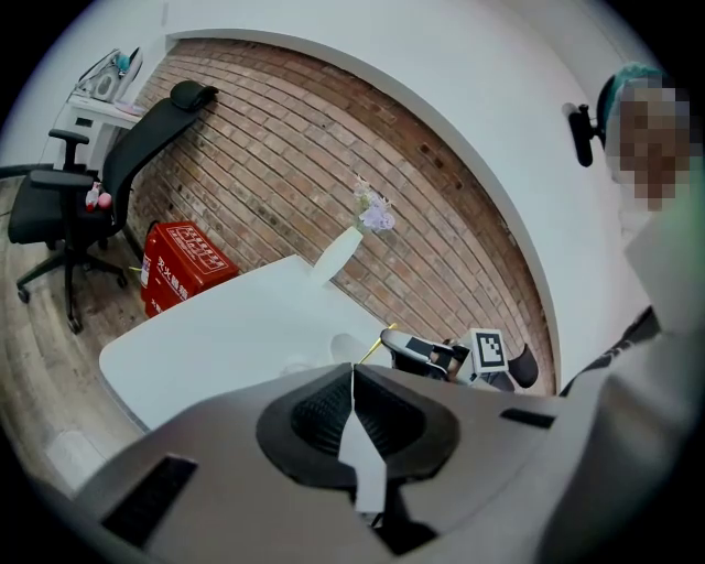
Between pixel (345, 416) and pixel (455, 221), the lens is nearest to pixel (345, 416).
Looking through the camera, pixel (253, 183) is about 55 centimetres away.
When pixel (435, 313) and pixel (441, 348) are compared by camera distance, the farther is pixel (435, 313).
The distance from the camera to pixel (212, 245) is 60 centimetres.
